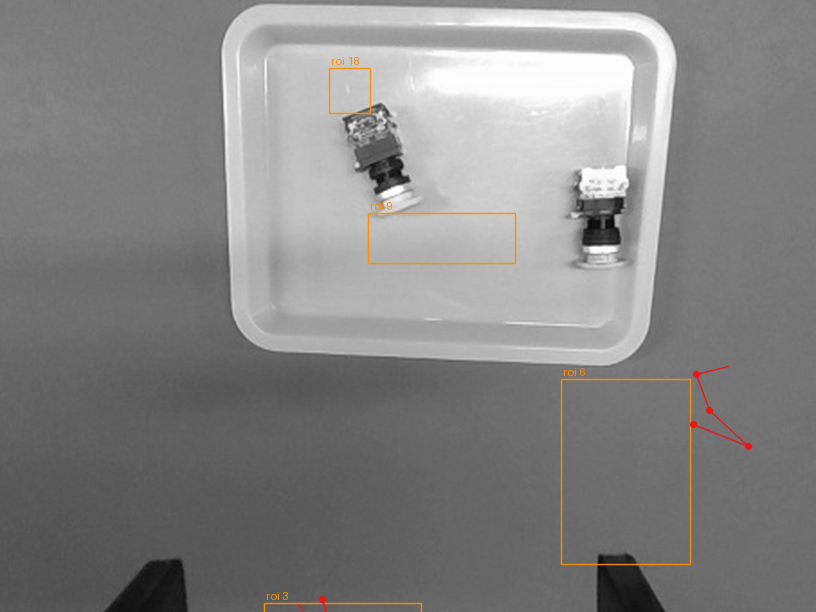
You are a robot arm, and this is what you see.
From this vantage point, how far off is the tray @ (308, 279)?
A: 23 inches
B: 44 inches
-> A
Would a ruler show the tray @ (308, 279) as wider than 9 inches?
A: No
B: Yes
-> B
